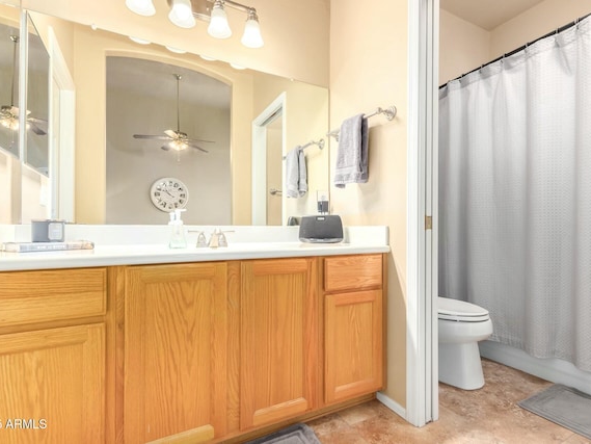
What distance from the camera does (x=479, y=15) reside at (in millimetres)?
2394

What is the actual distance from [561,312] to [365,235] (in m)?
1.19

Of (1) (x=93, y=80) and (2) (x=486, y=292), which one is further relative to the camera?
(2) (x=486, y=292)

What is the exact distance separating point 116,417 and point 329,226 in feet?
3.83

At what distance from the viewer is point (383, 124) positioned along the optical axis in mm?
1554

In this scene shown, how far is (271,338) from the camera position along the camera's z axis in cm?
124

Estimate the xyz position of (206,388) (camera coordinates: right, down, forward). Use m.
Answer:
(-0.32, 0.59, 1.12)

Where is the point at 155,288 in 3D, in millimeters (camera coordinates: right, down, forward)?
(-459, 218, 1044)

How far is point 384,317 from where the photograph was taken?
5.00 ft

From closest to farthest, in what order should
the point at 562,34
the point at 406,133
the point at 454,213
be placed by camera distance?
the point at 406,133 < the point at 562,34 < the point at 454,213

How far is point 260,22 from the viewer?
1833 millimetres

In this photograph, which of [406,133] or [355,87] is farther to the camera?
[355,87]

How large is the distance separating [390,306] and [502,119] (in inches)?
58.0

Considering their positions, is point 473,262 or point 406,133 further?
point 473,262

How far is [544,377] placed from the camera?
5.78ft

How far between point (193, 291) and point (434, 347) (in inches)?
42.5

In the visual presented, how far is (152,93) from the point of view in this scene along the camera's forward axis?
5.17ft

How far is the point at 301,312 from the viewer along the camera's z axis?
4.27ft

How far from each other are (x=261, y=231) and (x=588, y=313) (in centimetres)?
177

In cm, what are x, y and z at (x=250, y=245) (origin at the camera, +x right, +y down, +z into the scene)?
(-24, 13, 170)

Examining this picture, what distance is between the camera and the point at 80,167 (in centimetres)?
145

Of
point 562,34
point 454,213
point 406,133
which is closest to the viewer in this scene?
point 406,133

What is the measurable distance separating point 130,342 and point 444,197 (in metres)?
2.17
